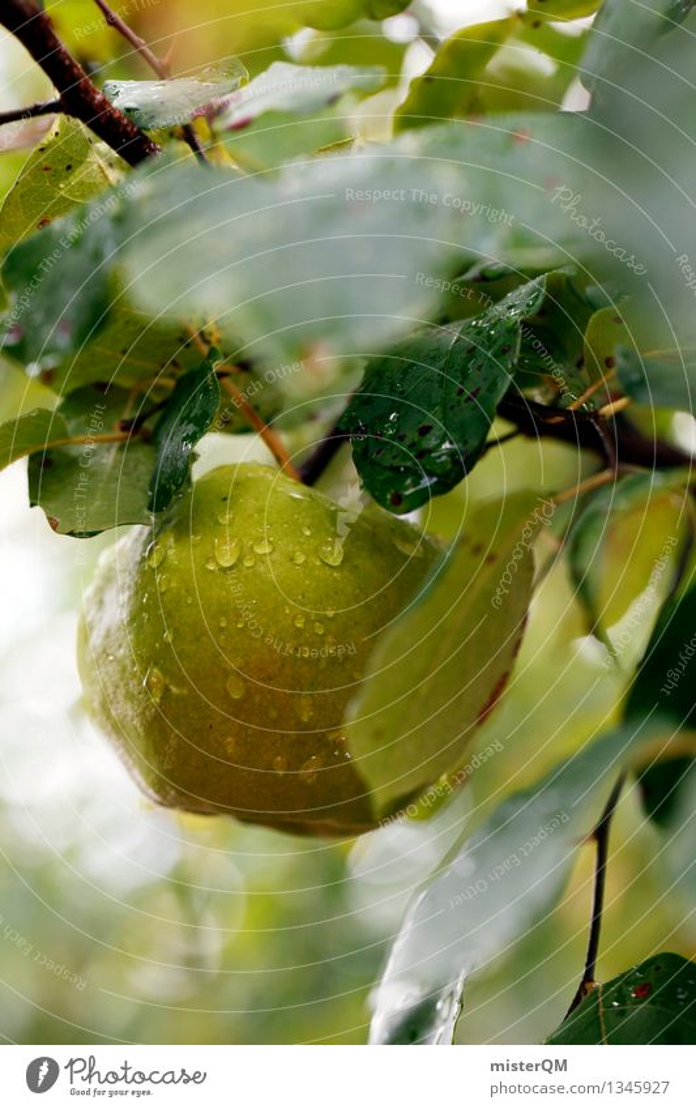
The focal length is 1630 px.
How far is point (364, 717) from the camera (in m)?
0.34
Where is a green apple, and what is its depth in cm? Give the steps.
Pixel: (248, 647)
Edges: (199, 811), (295, 482)
Span in pixels = √((295 - 199)² + (811 - 482)²) = 343 px
True span ≈ 7.1 cm
Depth = focal length × true span / span in pixels = 1630 × 7.1 / 343 = 33.7 cm
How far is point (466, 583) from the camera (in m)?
0.36
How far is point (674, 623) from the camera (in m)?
0.37
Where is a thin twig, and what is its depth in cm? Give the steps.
Pixel: (600, 891)
Edges: (568, 1014), (620, 773)
Span in pixels = √((620 - 568)² + (1014 - 773)²) = 247 px
True span ≈ 5.5 cm
Depth = focal length × true span / span in pixels = 1630 × 5.5 / 247 = 36.3 cm
